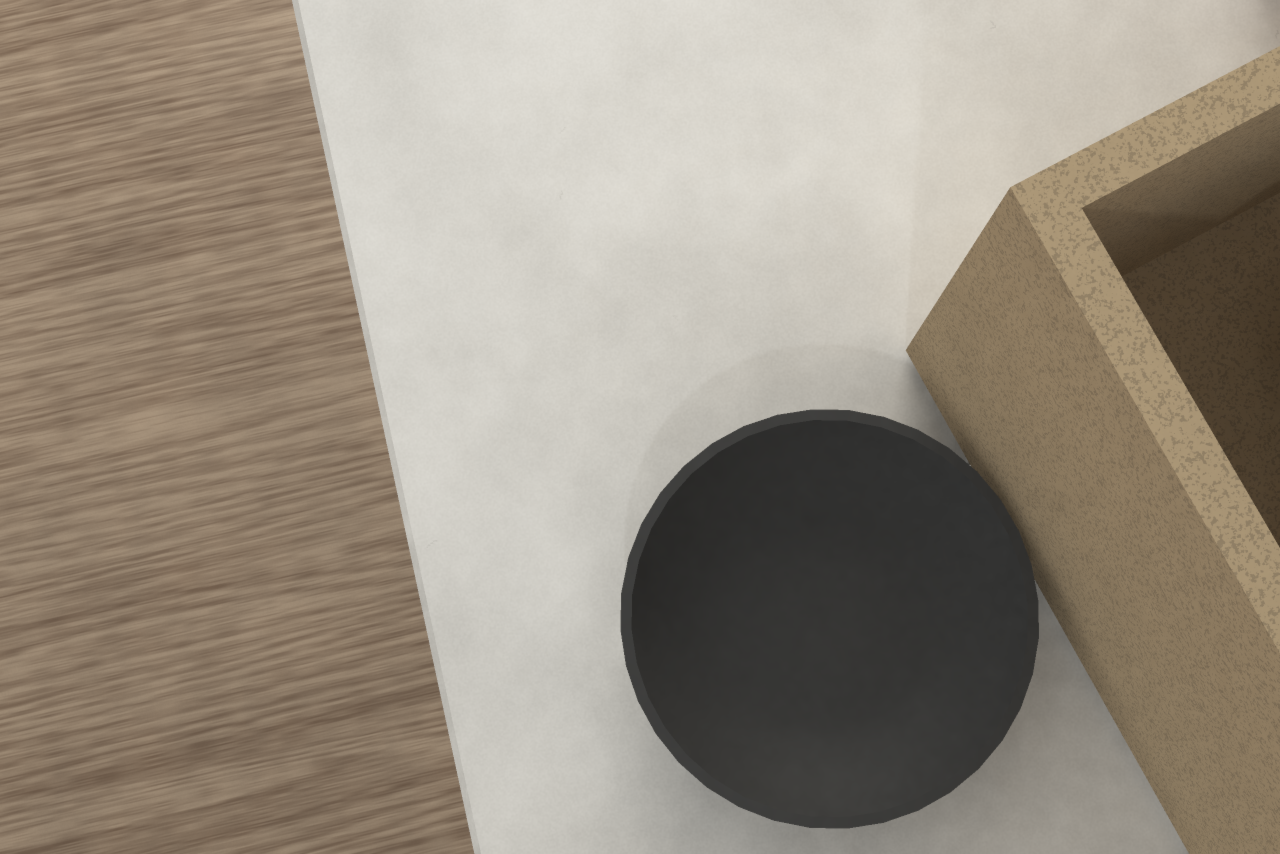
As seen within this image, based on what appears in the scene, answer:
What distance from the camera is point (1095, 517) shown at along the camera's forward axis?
48.0cm

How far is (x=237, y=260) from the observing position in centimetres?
126.5

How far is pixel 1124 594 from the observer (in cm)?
49.0

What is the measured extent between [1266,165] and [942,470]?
117mm

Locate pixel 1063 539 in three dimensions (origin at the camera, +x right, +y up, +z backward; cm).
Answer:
(10.8, -2.9, -52.0)

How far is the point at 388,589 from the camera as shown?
1.23 metres

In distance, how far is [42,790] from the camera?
1214 millimetres

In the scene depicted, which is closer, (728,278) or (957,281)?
(957,281)

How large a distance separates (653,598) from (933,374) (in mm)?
99

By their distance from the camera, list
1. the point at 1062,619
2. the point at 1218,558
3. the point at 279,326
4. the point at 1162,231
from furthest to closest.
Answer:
the point at 279,326 > the point at 1062,619 > the point at 1162,231 > the point at 1218,558

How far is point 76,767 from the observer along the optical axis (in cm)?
121.6

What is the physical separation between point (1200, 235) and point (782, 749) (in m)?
0.19

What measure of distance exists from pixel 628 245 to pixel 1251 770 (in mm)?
232

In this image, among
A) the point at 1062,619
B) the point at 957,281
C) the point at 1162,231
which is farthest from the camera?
the point at 1062,619

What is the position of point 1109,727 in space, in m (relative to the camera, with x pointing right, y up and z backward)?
(0.131, -0.084, -0.569)

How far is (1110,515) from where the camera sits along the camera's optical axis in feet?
1.53

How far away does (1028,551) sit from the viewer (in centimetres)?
56.4

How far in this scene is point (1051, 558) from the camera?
54.2cm

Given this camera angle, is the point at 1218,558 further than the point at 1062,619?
No

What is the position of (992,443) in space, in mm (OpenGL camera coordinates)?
(93, -4, -541)

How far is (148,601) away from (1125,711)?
0.81 meters

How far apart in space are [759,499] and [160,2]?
84.6cm

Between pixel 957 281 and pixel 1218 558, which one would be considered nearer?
pixel 1218 558
